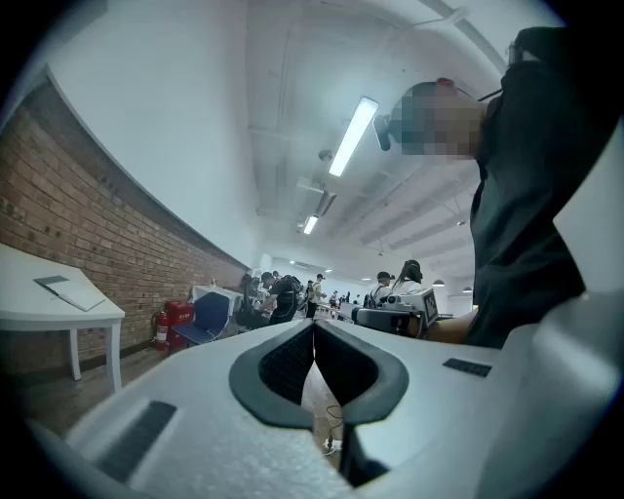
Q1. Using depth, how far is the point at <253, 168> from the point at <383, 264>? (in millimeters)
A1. About 5016 millimeters, straight-line.

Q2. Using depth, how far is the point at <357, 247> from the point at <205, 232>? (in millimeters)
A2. About 4660 millimeters, straight-line.

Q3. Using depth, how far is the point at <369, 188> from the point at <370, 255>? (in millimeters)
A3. About 2890 millimeters, straight-line.

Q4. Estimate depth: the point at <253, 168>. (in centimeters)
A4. 262.9 centimeters from the camera.

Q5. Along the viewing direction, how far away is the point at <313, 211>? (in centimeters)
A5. Around 327.9 centimeters.

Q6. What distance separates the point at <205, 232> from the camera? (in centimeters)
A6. About 165.0 centimeters.

